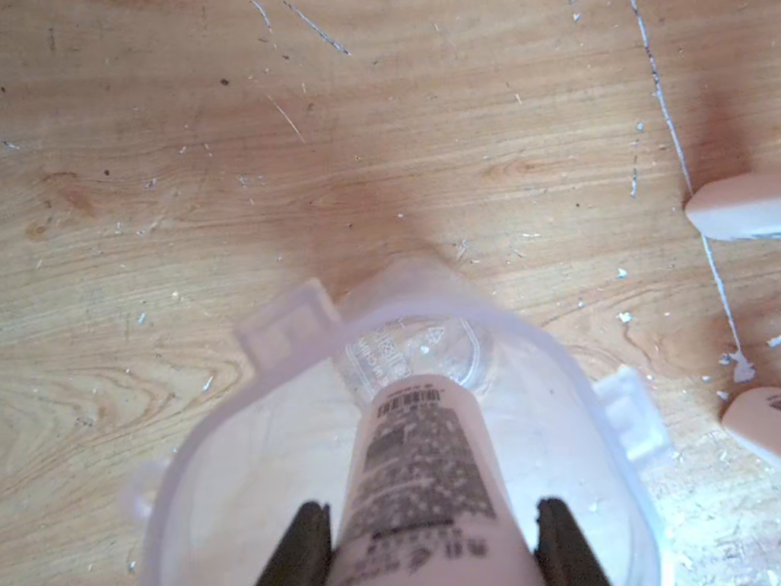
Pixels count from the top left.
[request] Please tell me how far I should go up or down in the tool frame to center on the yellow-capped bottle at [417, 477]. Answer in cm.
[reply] Up: 1.4 cm
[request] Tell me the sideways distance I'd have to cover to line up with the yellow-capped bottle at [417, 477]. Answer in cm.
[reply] Left: 0.4 cm
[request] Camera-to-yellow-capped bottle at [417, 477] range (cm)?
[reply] Roughly 8.8 cm
